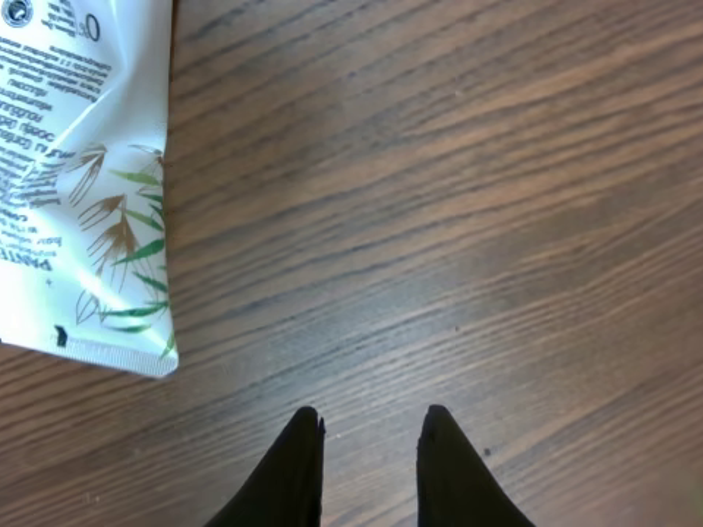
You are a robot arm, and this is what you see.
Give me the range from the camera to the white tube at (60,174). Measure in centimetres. about 12.5 centimetres
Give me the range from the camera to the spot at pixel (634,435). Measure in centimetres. about 25.0 centimetres
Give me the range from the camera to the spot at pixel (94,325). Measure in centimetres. about 13.6 centimetres
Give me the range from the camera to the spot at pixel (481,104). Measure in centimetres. about 17.0 centimetres
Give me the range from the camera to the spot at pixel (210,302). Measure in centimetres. about 18.1 centimetres
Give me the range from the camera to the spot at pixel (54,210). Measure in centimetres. about 12.6 centimetres
